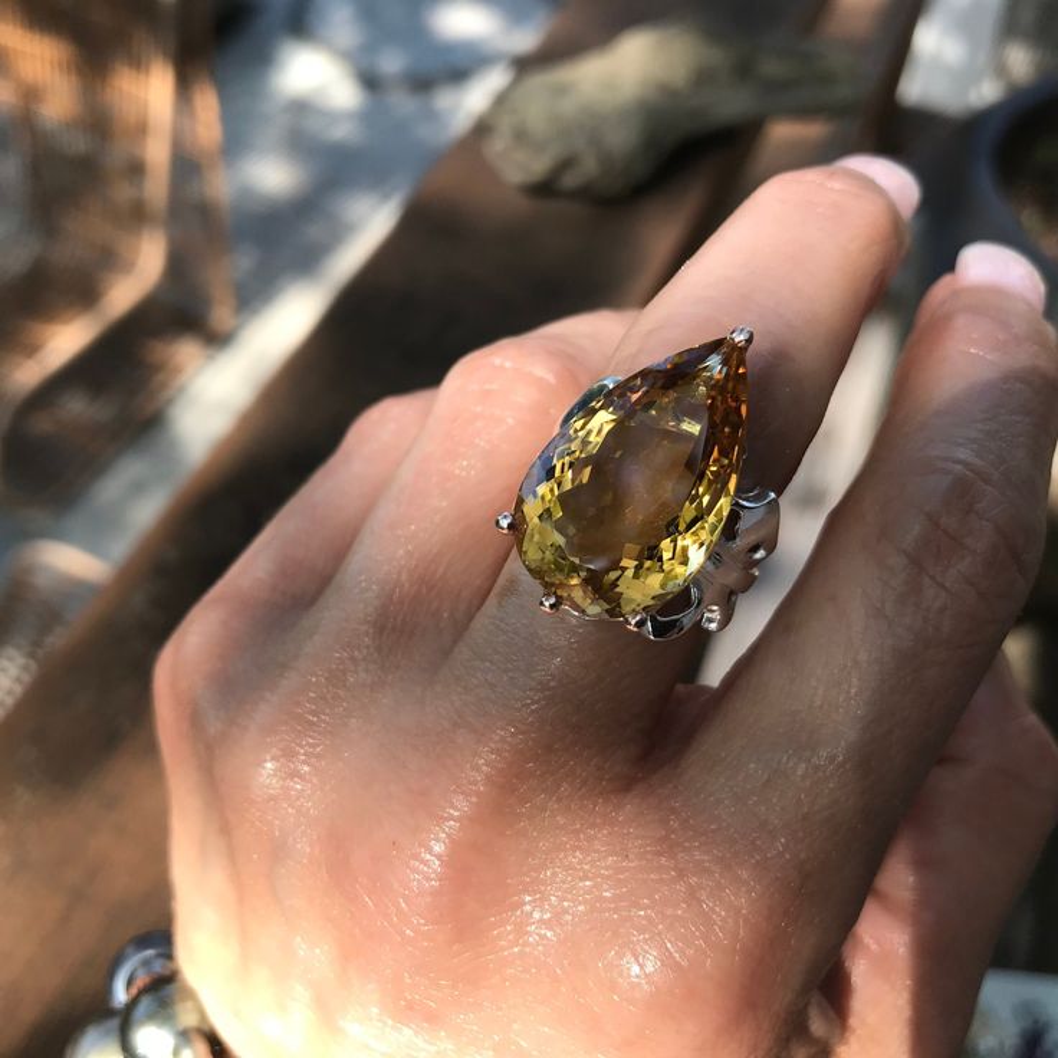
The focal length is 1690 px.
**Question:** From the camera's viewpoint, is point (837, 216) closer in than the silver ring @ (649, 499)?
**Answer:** no

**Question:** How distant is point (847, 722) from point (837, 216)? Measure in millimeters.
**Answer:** 54 mm

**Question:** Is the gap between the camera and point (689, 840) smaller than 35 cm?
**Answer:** yes

